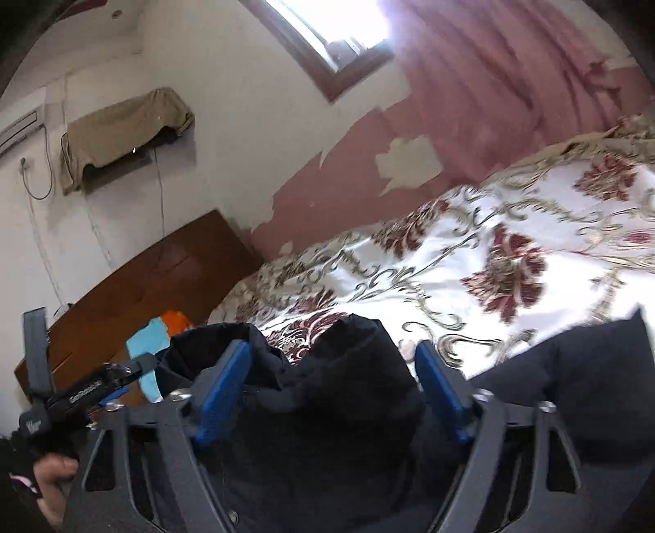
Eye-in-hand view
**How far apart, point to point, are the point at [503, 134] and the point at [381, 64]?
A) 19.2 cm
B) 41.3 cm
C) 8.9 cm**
B) 41.3 cm

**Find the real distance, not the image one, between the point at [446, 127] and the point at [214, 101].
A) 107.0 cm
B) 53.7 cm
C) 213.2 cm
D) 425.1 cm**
A) 107.0 cm

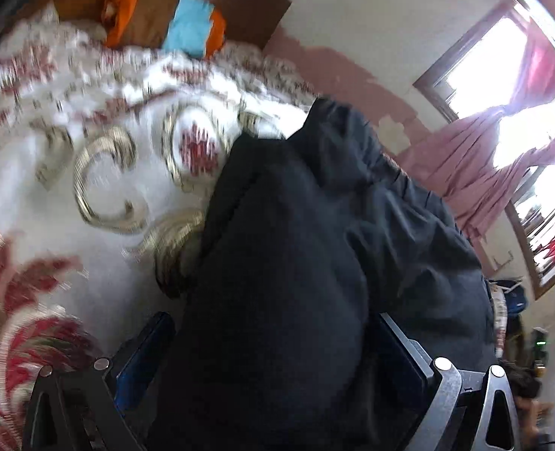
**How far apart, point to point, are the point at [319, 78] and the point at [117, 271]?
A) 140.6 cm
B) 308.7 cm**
A) 140.6 cm

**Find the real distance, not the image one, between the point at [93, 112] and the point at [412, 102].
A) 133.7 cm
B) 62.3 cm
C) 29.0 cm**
A) 133.7 cm

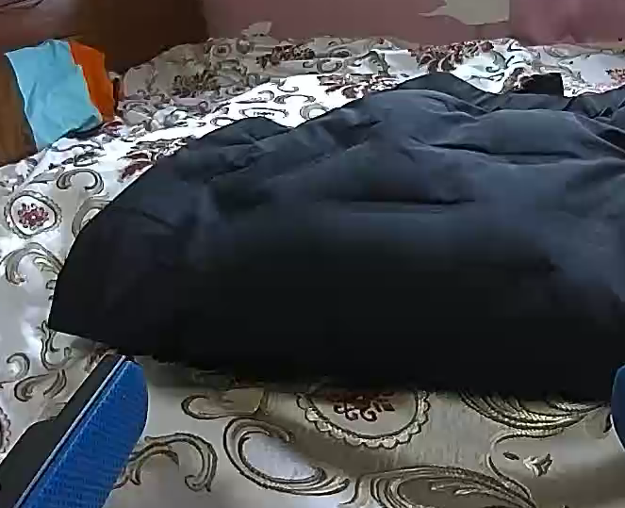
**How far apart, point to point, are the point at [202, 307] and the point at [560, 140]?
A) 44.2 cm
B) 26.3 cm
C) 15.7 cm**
B) 26.3 cm

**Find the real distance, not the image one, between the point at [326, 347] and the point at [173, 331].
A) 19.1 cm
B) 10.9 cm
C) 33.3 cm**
B) 10.9 cm

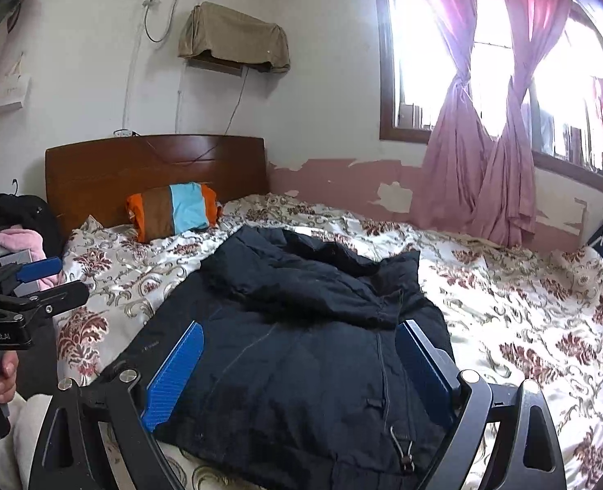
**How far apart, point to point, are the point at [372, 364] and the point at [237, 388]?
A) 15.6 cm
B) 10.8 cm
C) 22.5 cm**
A) 15.6 cm

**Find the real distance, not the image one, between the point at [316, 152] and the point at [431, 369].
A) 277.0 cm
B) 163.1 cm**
B) 163.1 cm

